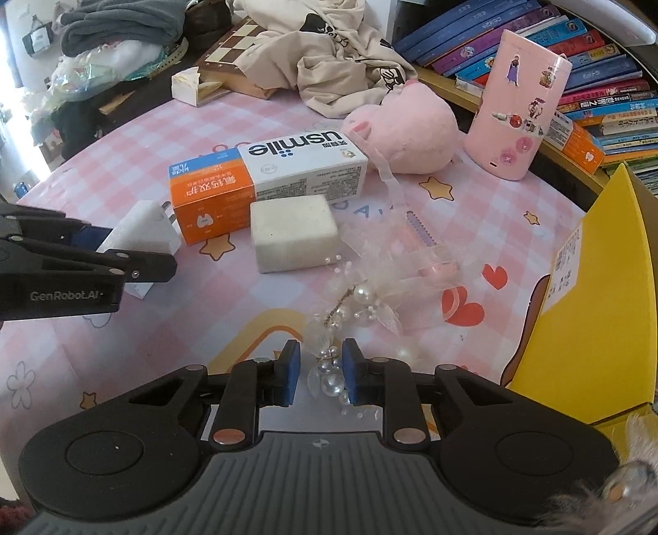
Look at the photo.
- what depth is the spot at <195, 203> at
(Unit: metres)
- Around 0.184 m
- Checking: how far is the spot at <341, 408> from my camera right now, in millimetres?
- Around 151 mm
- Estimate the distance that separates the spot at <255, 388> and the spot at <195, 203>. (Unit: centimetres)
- Around 14.6 cm
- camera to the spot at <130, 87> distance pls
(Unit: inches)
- Around 14.2 in
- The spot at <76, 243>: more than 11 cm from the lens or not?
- Yes
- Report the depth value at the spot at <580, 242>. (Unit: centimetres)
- Around 17.2 cm
